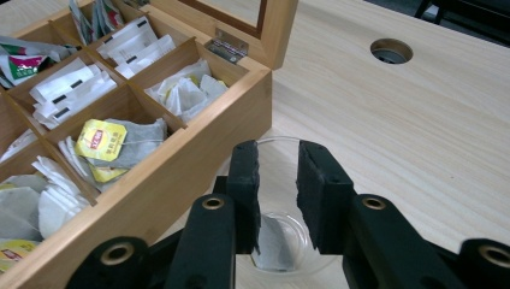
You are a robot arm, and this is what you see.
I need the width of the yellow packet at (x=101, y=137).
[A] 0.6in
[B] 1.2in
[B]
